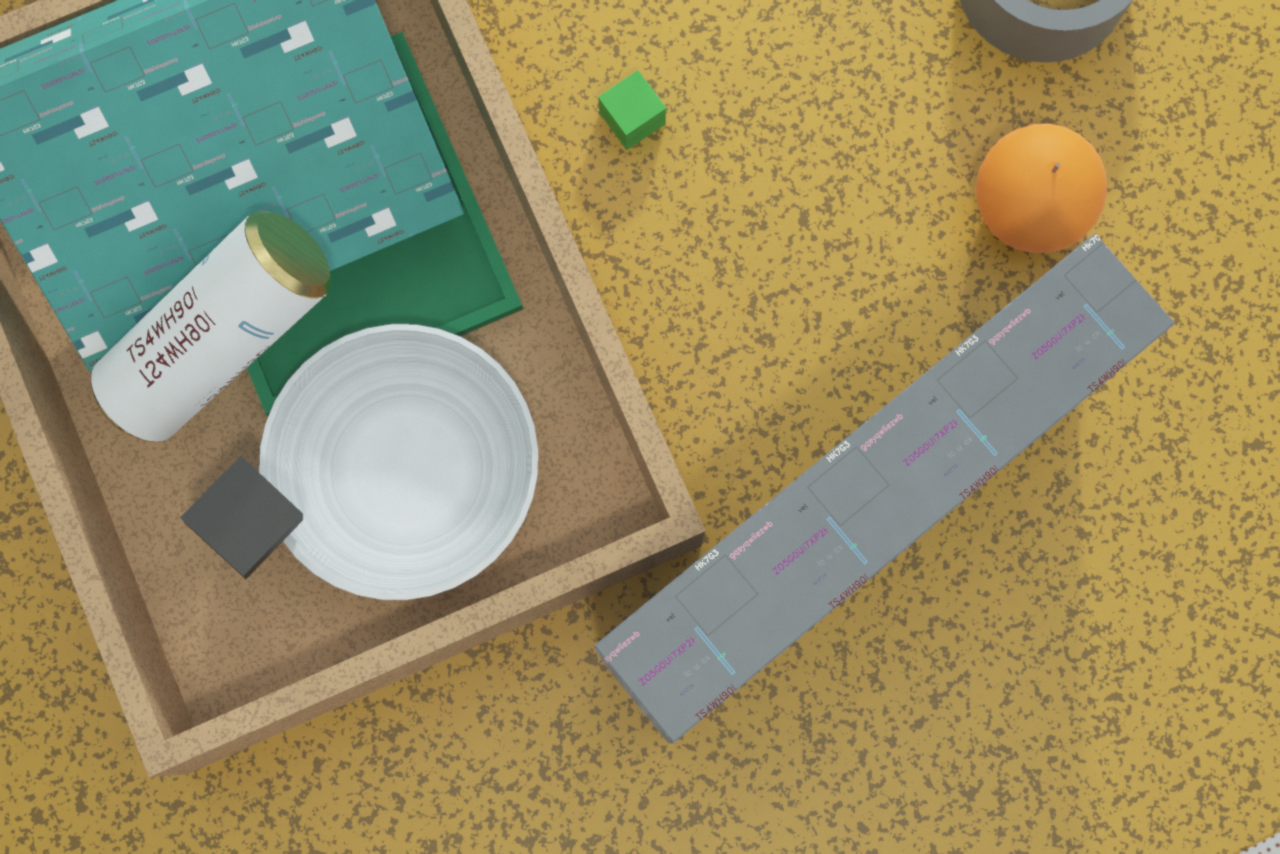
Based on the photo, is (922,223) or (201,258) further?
(922,223)

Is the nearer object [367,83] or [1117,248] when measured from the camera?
[367,83]

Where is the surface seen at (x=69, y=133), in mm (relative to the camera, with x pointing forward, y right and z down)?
(897, -279, -144)

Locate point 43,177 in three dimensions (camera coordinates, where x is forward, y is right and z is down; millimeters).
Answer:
(904, -294, -123)

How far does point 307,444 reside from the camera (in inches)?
38.86

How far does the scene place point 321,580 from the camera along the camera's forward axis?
0.988m

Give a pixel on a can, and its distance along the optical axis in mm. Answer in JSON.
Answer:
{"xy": [211, 326], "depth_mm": 894}

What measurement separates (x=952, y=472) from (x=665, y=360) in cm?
24.3

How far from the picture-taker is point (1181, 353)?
3.317 feet

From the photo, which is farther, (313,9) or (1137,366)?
(1137,366)

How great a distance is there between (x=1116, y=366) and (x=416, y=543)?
0.384 meters

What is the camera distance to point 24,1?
1.048 metres

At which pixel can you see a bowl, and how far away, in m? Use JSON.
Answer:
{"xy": [401, 461], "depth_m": 0.995}

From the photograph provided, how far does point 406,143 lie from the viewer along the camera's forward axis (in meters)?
0.948

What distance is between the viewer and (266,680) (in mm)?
980

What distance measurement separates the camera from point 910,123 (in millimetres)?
1034

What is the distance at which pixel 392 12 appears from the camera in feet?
3.423

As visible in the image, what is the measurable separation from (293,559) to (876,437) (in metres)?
0.348

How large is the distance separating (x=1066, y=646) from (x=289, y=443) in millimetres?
430
